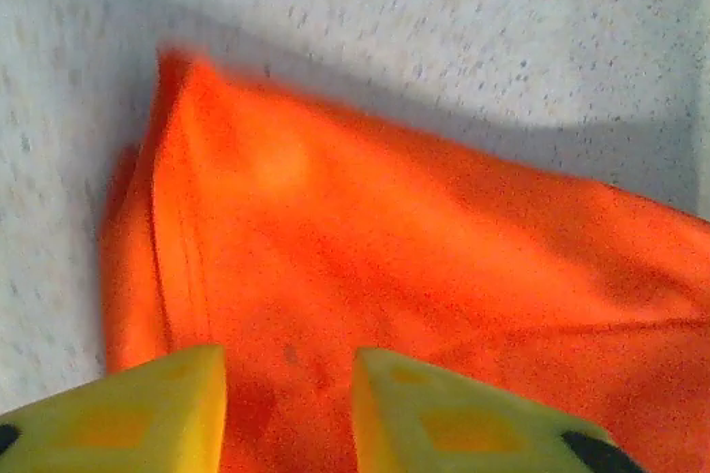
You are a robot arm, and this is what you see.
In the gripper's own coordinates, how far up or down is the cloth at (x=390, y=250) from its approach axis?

down: 6.9 centimetres

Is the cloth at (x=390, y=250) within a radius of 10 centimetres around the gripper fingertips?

no

